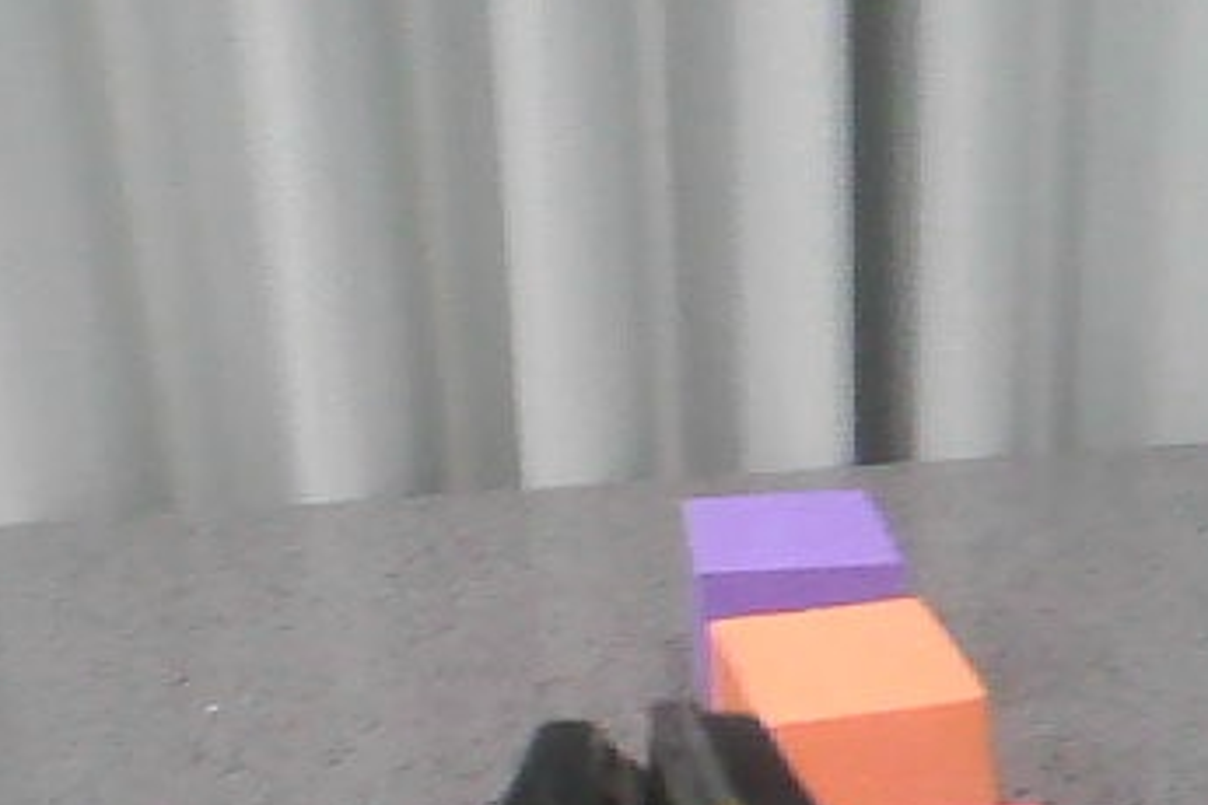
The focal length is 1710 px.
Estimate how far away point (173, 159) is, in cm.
71.3
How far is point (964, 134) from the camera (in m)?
0.710
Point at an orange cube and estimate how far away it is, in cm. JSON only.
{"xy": [866, 694], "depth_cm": 42.3}
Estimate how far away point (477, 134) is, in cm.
71.6
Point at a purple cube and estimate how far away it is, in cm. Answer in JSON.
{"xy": [803, 551], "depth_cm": 51.5}
